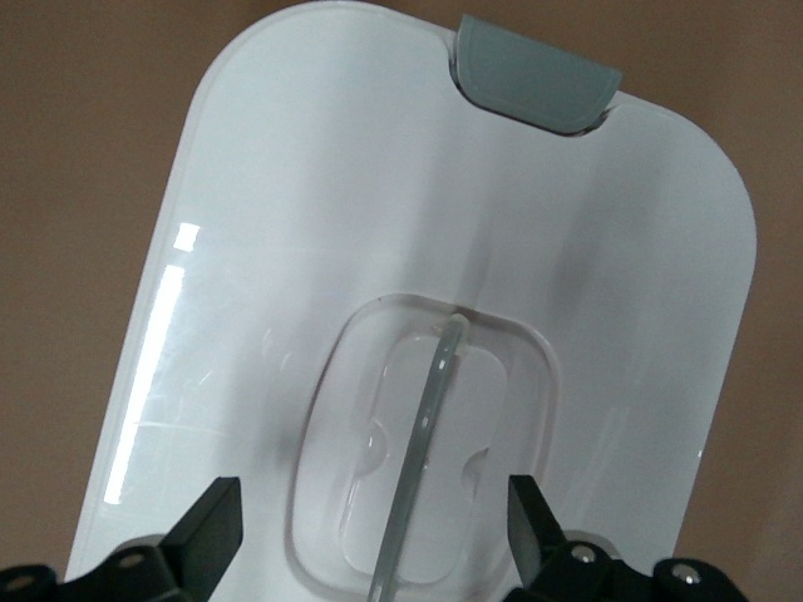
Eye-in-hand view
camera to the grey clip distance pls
186 millimetres
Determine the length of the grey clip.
62 millimetres
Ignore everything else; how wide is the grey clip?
30 millimetres
